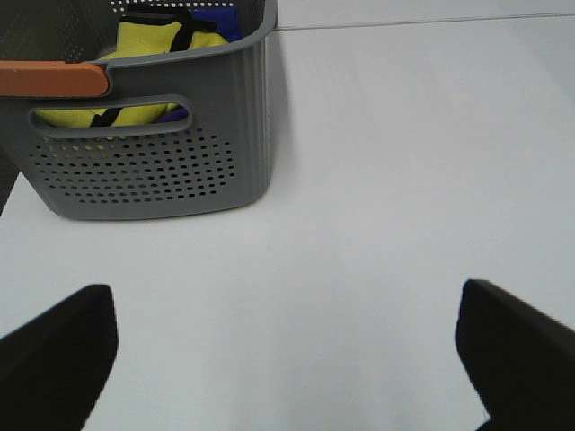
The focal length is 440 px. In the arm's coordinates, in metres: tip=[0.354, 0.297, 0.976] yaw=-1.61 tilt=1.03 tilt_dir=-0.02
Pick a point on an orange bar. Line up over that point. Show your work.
Orange bar: pixel (55, 79)
Spot straight below the gripper: below the picture
Error right in the picture ≈ -0.148 m
Error up in the picture ≈ 0.188 m
Picture right, in the arm's axes = (cos(yaw), sin(yaw)) = (cos(-1.61), sin(-1.61)) = (-0.039, -0.999)
Picture up, in the arm's axes = (-sin(yaw), cos(yaw)) = (0.999, -0.039)
Move = error right × picture right + error up × picture up = -0.148 × (-0.039, -0.999) + 0.188 × (0.999, -0.039) = (0.194, 0.141) m
Target = tip + move = (0.354, 0.297) + (0.194, 0.141) = (0.548, 0.438) m
Length of the move = √(0.194² + 0.141²) = 0.240 m
Lined up already (within 0.02 m)? 0.240 ≥ 0.02, so no
